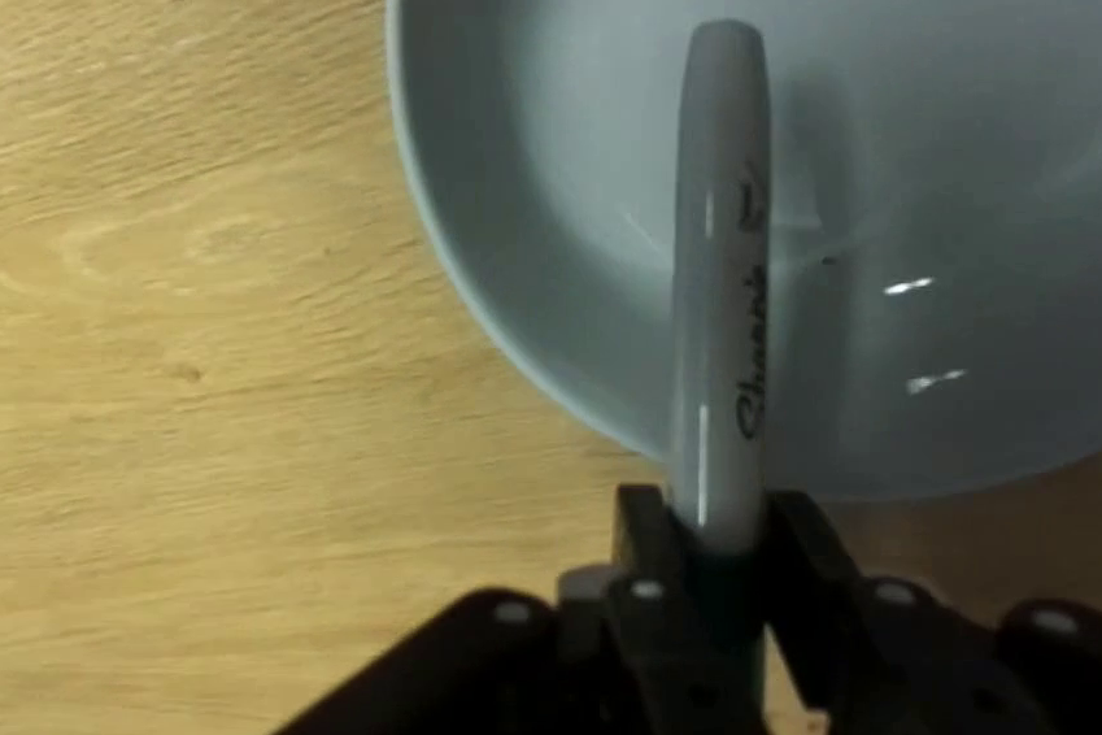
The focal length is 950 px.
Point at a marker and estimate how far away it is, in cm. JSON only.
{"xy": [719, 281], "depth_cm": 15.4}
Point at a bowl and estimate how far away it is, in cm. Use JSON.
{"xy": [984, 442], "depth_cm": 20.6}
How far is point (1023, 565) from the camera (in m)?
0.294
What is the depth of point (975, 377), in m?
0.216
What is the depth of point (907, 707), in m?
0.101
